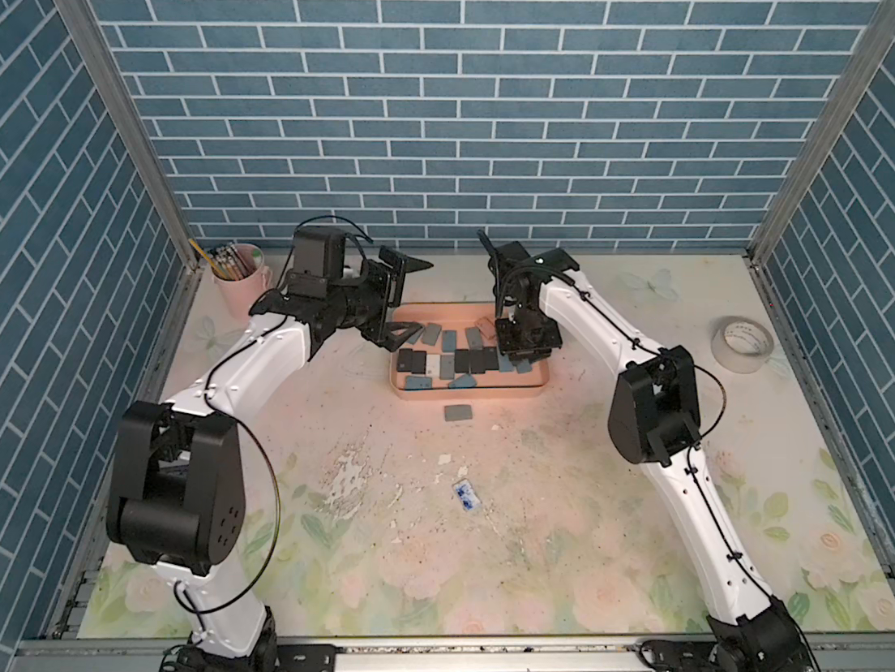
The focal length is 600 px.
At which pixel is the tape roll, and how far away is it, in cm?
(742, 346), 109.6 cm
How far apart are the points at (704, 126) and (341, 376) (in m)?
0.776
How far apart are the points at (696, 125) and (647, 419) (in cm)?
61.5
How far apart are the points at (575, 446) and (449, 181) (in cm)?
53.8
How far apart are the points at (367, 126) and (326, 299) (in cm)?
44.9
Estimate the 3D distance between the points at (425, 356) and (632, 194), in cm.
51.9
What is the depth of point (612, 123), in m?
1.044
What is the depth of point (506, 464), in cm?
94.4
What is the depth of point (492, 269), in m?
0.922
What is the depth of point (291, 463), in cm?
94.3
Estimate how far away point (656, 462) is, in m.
0.693
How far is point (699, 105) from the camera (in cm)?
101.3
